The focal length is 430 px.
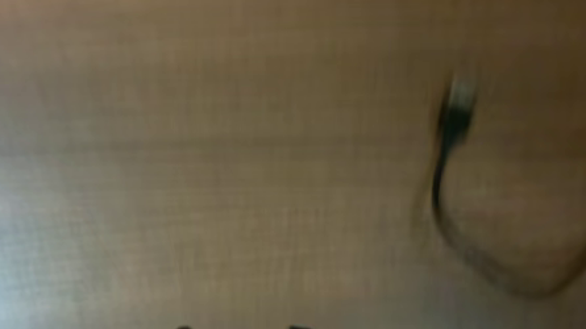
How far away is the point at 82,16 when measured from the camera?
0.707ft

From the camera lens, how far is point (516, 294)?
0.220 metres

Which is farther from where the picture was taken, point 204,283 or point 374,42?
point 374,42

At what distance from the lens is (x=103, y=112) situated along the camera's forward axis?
0.209 metres

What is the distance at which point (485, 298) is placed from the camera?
21.7cm

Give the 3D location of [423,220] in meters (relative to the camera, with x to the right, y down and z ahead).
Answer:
(0.064, 0.028, 0.220)

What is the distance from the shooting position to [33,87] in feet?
0.676

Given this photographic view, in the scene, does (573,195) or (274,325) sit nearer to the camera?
(274,325)

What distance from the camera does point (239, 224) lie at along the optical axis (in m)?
0.208

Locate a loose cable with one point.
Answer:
[473, 253]

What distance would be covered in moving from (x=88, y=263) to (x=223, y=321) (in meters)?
0.071

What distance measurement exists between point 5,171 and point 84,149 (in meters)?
0.041

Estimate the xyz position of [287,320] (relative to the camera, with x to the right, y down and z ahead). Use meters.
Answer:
(-0.003, 0.076, 0.203)

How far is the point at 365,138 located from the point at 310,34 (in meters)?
0.062

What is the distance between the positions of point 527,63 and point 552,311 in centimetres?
12.7

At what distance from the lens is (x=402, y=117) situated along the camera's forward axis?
0.228m

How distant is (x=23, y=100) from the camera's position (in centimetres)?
20.4
